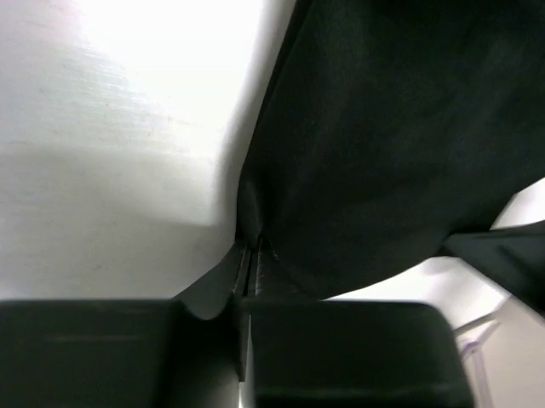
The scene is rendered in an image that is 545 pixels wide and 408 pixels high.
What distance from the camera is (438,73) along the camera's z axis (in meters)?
0.154

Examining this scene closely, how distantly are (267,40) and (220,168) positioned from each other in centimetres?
4.7

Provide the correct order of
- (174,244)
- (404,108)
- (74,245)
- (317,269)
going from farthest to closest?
(317,269) → (404,108) → (174,244) → (74,245)

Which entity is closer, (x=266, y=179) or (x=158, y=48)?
(x=158, y=48)

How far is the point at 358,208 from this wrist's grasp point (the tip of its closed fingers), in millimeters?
68

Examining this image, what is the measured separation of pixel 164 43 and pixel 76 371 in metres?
0.087

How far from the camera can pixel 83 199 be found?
104mm

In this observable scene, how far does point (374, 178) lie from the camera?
175 millimetres

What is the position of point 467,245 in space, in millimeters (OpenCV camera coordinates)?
(157, 30, 259)

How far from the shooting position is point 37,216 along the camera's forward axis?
0.100 metres

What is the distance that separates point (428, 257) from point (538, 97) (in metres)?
0.133

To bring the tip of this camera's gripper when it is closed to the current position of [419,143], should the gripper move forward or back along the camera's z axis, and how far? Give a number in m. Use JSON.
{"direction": "forward", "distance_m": 0.028}

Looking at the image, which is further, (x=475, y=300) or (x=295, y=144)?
(x=475, y=300)

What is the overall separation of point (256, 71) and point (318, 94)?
0.095 ft

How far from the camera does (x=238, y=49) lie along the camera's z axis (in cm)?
10.3

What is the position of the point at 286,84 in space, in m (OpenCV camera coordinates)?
(0.007, -0.044, 0.119)

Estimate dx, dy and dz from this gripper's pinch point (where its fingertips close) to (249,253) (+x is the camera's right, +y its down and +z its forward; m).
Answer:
(0.000, 0.000, -0.030)

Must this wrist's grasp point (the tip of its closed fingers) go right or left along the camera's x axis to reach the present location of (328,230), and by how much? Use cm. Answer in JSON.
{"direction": "right", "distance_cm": 3.9}

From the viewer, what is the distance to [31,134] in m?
0.087

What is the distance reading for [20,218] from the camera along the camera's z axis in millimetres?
97

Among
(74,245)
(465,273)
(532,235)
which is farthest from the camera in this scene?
(465,273)

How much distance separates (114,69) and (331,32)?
72 millimetres

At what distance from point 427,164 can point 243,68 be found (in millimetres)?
134

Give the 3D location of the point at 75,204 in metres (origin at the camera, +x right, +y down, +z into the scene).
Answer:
(-0.060, -0.001, 0.104)

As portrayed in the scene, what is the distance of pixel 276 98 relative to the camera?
0.120 metres

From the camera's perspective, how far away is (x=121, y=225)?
0.116 metres

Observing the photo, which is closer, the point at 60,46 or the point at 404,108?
the point at 60,46
